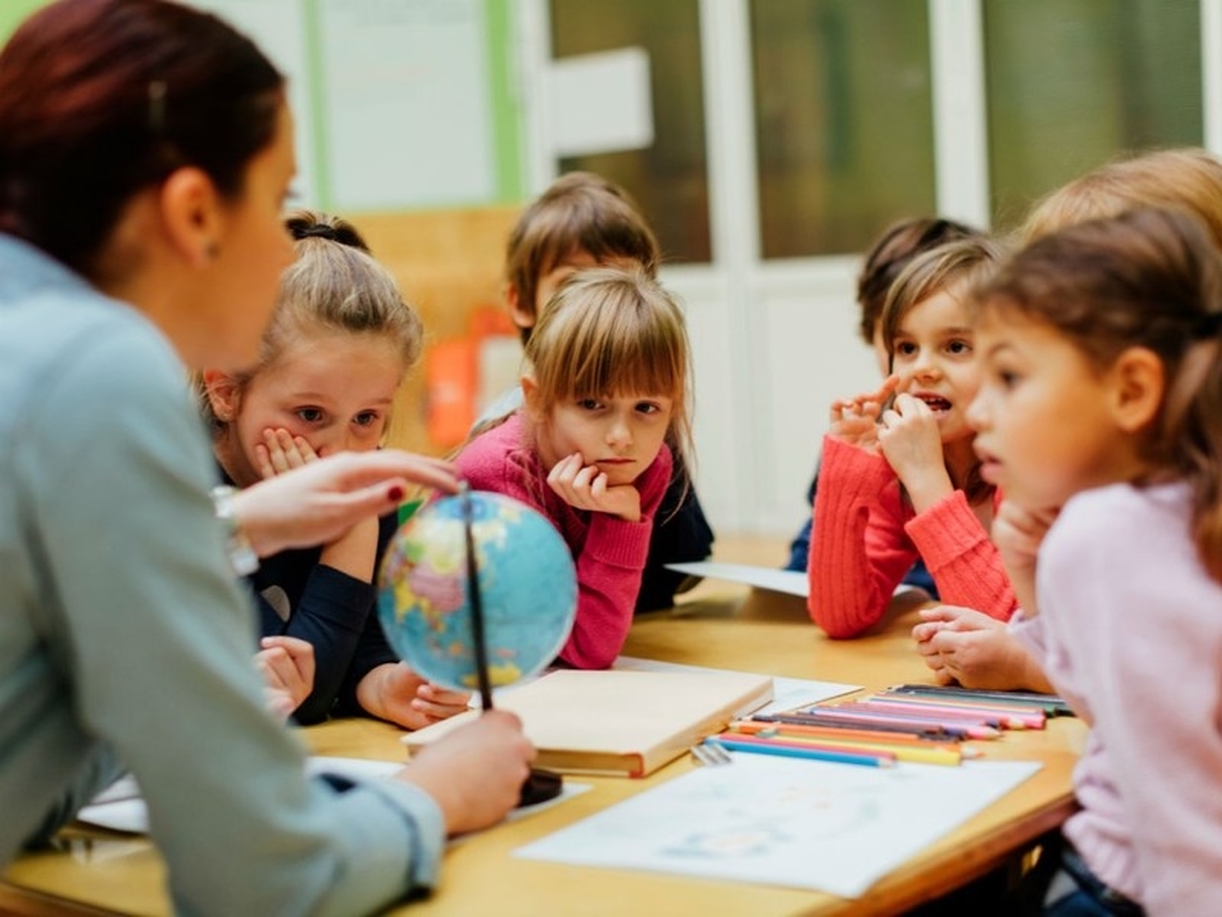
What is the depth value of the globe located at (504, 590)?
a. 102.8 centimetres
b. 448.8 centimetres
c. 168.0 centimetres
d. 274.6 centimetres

c

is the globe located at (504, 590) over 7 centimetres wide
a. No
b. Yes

b

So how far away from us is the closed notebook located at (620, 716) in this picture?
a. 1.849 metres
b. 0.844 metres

a

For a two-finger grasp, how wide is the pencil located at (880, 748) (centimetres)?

0.7 centimetres.

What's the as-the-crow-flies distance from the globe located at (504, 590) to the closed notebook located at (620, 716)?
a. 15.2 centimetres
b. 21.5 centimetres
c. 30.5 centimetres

b

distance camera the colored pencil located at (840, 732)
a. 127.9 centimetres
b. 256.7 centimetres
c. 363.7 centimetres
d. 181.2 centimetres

d

